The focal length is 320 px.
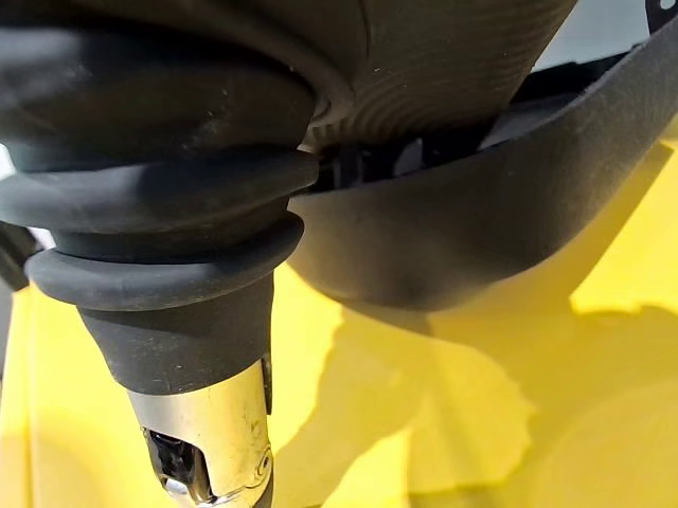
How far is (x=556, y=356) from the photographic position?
0.402 ft

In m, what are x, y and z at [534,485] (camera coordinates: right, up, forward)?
(0.063, -0.068, 0.099)

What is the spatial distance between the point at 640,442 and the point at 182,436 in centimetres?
13.2

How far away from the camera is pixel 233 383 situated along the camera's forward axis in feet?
0.218

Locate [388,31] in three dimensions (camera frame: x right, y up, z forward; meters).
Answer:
(0.009, 0.039, 0.053)

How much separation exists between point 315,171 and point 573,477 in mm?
120

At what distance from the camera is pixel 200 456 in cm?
7.0

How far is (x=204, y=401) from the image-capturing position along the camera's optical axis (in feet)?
0.214

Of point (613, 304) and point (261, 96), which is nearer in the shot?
point (261, 96)

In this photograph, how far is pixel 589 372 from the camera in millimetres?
116

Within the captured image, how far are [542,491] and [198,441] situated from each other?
103mm

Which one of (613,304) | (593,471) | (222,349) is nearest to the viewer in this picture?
(222,349)

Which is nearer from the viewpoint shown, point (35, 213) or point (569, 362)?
point (35, 213)

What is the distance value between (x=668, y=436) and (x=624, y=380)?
0.065 ft

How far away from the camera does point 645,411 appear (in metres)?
0.103

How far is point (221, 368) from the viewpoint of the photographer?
0.209 ft

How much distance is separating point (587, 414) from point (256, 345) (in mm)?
115

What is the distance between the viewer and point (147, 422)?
66 mm

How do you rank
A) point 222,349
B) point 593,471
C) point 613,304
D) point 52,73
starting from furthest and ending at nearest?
point 613,304 > point 593,471 > point 222,349 > point 52,73

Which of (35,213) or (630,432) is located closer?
(35,213)

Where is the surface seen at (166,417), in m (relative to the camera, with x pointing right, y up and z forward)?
(-0.033, -0.031, 0.065)

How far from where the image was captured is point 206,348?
2.38 inches
